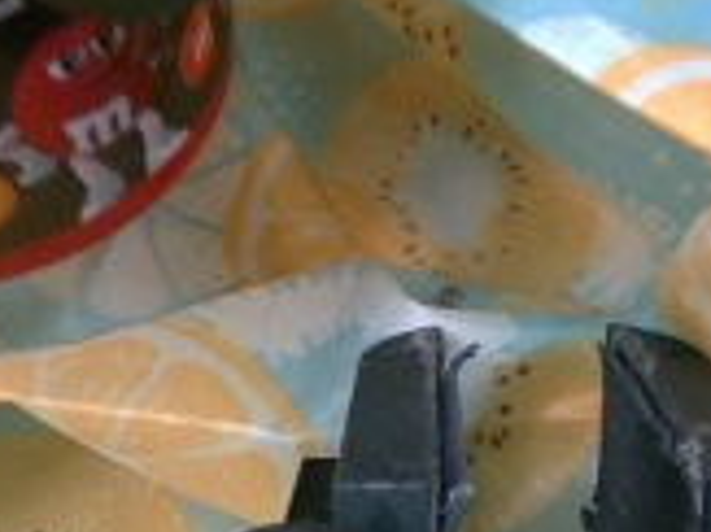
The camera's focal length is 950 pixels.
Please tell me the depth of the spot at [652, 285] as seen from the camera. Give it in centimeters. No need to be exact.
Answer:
Approximately 9 cm.
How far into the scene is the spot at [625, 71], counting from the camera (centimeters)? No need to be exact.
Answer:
Looks like 8 cm.
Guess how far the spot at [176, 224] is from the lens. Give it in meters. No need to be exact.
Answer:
0.15 m or so.
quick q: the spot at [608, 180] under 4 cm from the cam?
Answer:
Nope
